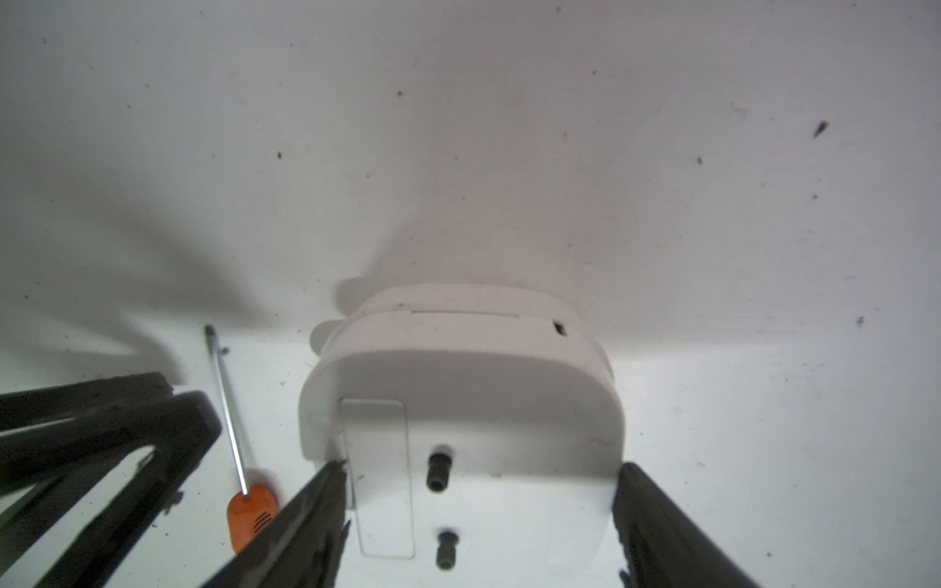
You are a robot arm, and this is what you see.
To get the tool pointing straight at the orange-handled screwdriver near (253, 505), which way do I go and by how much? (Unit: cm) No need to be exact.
left 10 / down 5
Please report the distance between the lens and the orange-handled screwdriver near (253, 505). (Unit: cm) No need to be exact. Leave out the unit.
14
